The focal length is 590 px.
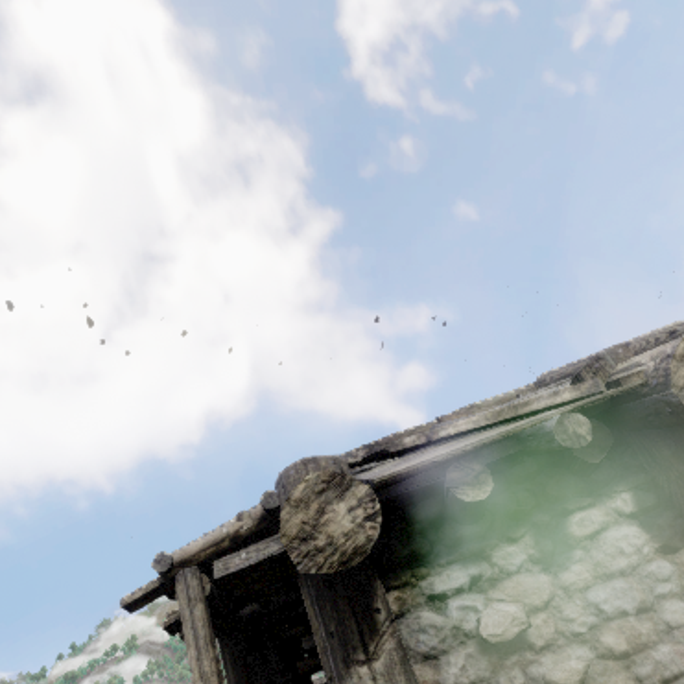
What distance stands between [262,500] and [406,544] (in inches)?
228

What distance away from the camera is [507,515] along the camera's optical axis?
3853 millimetres

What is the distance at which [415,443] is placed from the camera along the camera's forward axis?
16.6 feet

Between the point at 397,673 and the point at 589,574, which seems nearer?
the point at 397,673

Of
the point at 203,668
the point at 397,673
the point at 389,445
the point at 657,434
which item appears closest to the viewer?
the point at 397,673

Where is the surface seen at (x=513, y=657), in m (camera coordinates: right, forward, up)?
(1.03, 3.22, -1.90)

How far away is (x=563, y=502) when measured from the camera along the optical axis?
3873mm

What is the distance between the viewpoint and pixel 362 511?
3.13 meters

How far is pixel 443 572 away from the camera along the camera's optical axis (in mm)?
3612

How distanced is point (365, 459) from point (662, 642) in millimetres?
3050

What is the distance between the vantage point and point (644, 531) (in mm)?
3669

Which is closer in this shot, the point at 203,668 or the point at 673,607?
the point at 673,607

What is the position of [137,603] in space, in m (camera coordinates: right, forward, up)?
(-3.33, 9.30, -4.30)

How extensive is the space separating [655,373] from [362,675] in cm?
263

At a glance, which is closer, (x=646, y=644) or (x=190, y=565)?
(x=646, y=644)

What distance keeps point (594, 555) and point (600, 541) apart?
12 cm

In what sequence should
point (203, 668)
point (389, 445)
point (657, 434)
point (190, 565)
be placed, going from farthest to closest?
point (190, 565) → point (203, 668) → point (389, 445) → point (657, 434)

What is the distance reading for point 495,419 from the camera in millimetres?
4393

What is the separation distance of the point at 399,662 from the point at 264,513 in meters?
6.36

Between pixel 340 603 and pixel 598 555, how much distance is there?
5.66 feet

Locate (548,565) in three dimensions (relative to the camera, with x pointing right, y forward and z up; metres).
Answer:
(1.36, 3.59, -1.47)

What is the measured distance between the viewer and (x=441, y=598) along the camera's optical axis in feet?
11.5

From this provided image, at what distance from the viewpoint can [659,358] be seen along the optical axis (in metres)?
3.74
